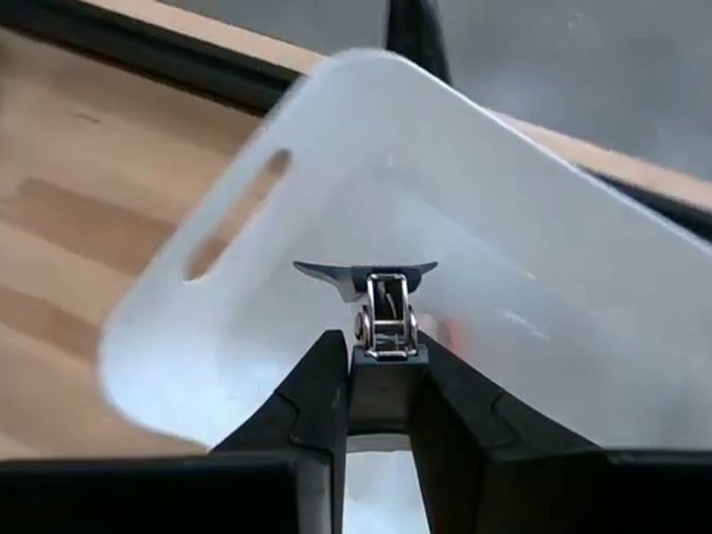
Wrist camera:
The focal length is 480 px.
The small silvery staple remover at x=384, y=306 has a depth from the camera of 9.3 centimeters.
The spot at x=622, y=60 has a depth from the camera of 118.7 centimeters.
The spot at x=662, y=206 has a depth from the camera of 21.6 centimeters.
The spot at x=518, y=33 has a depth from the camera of 121.0 centimeters.
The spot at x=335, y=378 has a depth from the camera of 8.0 centimeters.
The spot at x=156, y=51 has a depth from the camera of 23.1 centimeters.
